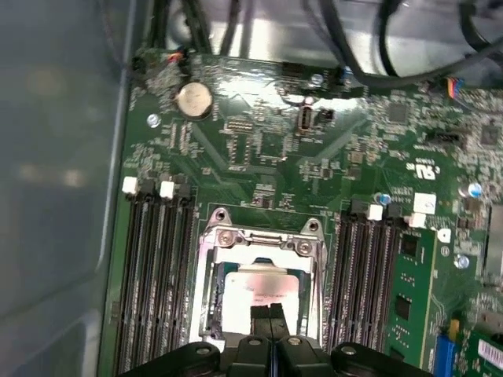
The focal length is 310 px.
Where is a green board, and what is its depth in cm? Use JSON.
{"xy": [247, 160], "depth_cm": 18.7}
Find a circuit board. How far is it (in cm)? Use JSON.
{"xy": [280, 147], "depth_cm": 18.8}
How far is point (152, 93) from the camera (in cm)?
18.7
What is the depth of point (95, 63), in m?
0.150
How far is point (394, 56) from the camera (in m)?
0.202
